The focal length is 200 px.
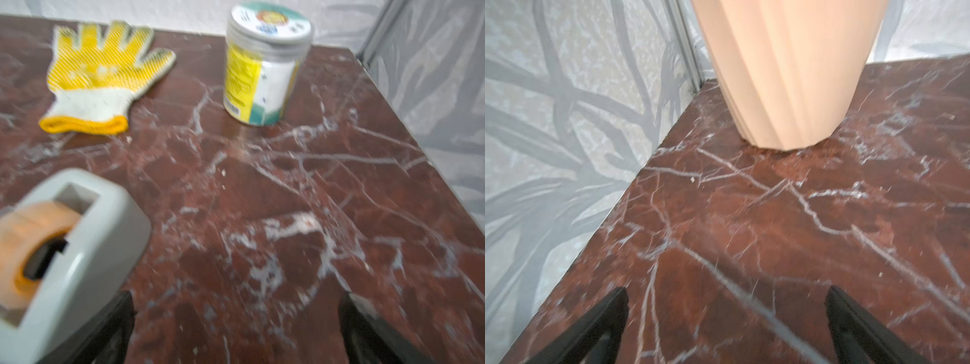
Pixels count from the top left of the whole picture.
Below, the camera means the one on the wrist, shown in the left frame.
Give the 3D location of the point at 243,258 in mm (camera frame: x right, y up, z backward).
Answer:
(1, -56, -159)

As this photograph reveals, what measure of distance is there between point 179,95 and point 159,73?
0.135 feet

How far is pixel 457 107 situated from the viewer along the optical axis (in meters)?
0.29

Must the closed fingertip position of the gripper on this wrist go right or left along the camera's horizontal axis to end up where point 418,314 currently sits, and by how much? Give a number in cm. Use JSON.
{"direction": "right", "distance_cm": 13.4}

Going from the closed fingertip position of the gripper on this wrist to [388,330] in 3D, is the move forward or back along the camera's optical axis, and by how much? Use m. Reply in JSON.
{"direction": "back", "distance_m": 0.023}

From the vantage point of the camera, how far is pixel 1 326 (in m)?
0.09

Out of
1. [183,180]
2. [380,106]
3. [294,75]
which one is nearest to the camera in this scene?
[183,180]

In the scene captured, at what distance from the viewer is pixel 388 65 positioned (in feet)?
1.31

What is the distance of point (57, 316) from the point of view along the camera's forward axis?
0.09 metres

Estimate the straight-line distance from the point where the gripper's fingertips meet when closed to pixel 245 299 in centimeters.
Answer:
5.6

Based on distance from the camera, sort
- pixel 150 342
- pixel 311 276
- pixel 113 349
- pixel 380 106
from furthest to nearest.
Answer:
1. pixel 380 106
2. pixel 311 276
3. pixel 150 342
4. pixel 113 349

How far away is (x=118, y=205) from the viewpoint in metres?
0.12

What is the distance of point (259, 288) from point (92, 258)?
108mm

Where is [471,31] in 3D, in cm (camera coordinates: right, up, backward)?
(29.5, 18.1, -27.8)

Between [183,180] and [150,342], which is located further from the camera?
[183,180]

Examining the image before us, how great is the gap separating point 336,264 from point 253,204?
0.268 feet

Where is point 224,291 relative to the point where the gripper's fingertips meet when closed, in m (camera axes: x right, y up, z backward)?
(-0.010, -0.021, -0.050)

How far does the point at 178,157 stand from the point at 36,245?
0.13 m

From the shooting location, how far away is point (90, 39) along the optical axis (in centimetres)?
27.8

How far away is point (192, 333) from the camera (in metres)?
0.13

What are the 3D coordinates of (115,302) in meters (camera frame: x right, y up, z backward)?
(-0.052, -0.046, -0.081)

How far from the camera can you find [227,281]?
0.488ft

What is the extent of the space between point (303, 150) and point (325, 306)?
5.70 inches

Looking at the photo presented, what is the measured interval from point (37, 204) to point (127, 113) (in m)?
0.14

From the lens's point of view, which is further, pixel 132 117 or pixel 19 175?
pixel 132 117

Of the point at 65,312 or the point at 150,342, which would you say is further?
the point at 150,342

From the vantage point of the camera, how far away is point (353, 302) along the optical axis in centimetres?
8.5
